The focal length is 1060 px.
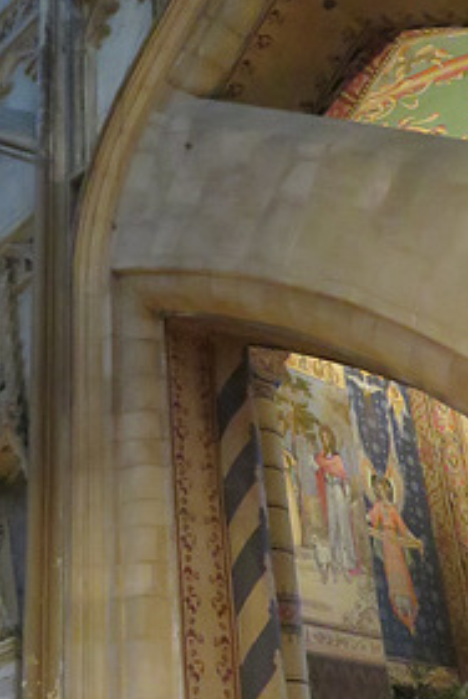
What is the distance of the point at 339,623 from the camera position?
857cm

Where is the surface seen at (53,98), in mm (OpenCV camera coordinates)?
(-1221, -1705, 7038)

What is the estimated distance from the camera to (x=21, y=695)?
532 cm

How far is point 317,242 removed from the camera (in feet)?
16.6

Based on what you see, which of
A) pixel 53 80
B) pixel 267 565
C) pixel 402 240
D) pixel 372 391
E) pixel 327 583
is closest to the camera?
pixel 402 240

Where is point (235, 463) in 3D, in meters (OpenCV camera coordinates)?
(0.00, 0.65, 6.15)

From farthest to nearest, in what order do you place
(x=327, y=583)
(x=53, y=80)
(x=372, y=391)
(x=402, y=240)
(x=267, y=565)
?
(x=372, y=391)
(x=327, y=583)
(x=53, y=80)
(x=267, y=565)
(x=402, y=240)

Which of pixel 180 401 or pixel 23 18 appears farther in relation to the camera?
pixel 23 18

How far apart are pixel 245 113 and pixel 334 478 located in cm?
437

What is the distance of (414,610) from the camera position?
1037cm

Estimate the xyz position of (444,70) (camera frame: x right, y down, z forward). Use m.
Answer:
(1.91, -2.55, 9.81)

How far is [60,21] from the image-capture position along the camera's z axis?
7.41 m

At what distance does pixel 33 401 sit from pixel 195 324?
1.03m

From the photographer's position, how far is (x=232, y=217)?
5.56m

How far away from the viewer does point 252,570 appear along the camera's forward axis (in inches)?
230

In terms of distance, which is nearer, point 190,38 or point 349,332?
point 349,332

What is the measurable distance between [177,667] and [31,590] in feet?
2.85

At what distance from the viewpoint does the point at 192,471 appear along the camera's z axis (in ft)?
19.3

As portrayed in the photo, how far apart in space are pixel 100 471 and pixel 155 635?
0.91 metres

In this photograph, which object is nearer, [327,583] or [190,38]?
[190,38]

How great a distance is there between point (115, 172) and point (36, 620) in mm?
2665

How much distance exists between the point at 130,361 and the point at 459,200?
2.11m

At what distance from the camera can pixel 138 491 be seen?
5.53 metres
